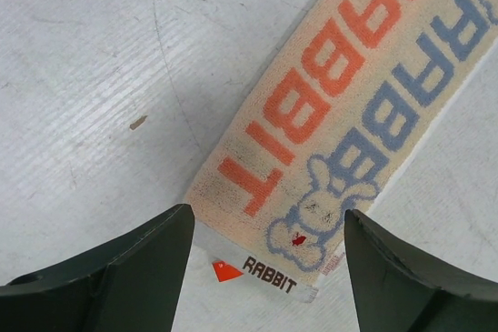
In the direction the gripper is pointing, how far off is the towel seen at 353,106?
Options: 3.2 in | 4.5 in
4.5 in
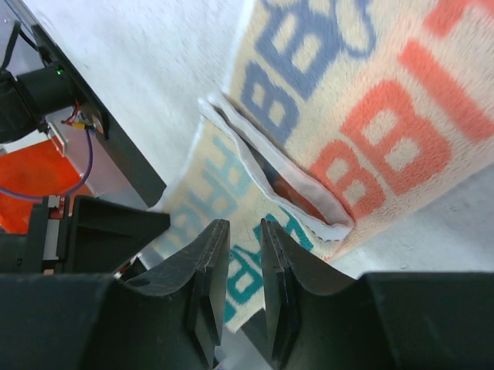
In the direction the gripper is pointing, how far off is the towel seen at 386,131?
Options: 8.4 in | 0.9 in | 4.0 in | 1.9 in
0.9 in
